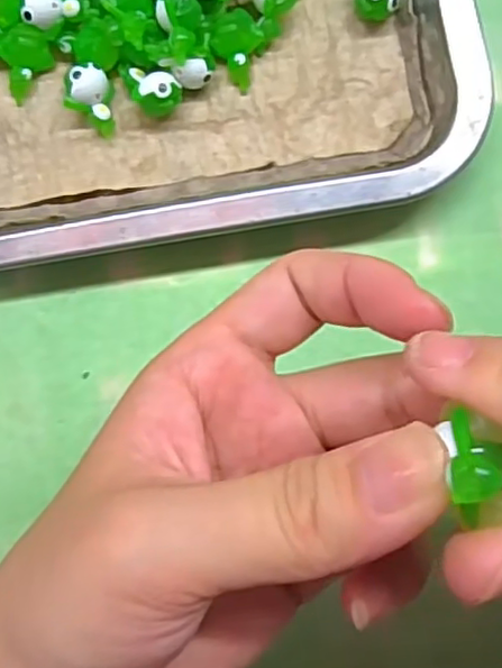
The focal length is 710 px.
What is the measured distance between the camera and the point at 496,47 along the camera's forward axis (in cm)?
25.5

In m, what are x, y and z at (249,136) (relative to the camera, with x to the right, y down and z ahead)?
(-0.001, -0.070, 0.248)

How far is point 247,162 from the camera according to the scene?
0.809ft

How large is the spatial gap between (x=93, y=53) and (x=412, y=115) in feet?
0.370

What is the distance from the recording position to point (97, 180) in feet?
0.797

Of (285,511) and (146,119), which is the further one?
(146,119)

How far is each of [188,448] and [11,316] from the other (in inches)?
4.61

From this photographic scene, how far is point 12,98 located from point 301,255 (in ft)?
0.461

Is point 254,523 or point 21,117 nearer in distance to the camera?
point 254,523

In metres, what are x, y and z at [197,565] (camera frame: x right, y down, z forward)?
(-0.010, 0.040, 0.127)

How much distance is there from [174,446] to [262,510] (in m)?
0.031

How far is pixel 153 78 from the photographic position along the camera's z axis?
234mm

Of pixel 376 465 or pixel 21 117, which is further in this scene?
pixel 21 117

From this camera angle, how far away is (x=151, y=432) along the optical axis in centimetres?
15.4

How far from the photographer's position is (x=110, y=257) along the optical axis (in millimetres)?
245

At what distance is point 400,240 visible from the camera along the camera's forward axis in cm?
25.3

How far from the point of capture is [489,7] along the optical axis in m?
0.256

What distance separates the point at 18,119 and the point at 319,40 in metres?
0.111

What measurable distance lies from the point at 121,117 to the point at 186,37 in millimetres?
37

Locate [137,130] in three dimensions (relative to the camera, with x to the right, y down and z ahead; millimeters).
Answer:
(-41, -73, 246)

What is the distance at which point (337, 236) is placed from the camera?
0.250 meters
